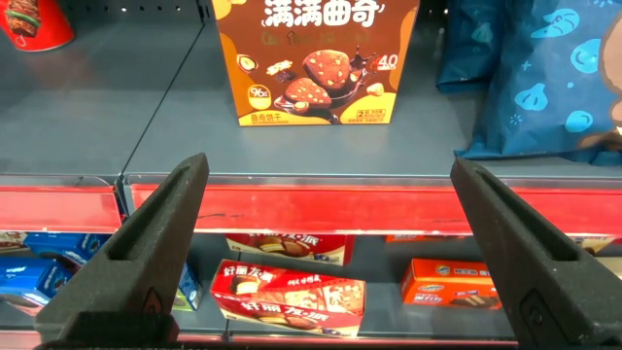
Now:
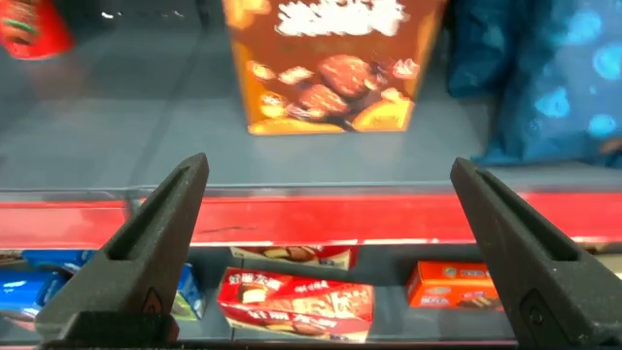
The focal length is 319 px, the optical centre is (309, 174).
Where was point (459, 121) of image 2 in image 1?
[445, 116]
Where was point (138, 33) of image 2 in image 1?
[138, 27]
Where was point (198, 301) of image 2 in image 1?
[194, 292]
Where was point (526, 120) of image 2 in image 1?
[506, 114]
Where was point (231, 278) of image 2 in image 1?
[226, 270]
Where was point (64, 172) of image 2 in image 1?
[59, 158]
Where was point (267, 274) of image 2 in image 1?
[262, 267]
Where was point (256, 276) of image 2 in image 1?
[250, 269]
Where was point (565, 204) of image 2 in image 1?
[545, 199]
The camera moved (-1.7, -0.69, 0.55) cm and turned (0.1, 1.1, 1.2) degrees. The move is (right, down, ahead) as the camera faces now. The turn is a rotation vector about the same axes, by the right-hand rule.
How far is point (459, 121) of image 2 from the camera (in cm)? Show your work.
Match in image 1: (445, 116)
Lens distortion: small
Corrected for the turn = (445, 116) rotated by (-0.1, -1.1, -1.2) degrees = (437, 114)
Shift in x = 437 - 459 = -22 px
Pixels from centre = 437 - 309 = 128 px
Depth = (focal length * move right - pixels from centre * move ahead) / shift = (319 * (-1.7) - 128 * 0.55) / (-22) = (-542.3 - 70.4) / (-22) = -612.7 / (-22) = 27.9 cm
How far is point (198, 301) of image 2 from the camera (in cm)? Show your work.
Match in image 1: (194, 292)
Lens distortion: small
Corrected for the turn = (194, 292) rotated by (-0.1, -1.1, -1.2) degrees = (189, 296)
Shift in x = 189 - 198 = -9 px, too small to triangulate
Estimated depth ≈ 55.8 cm
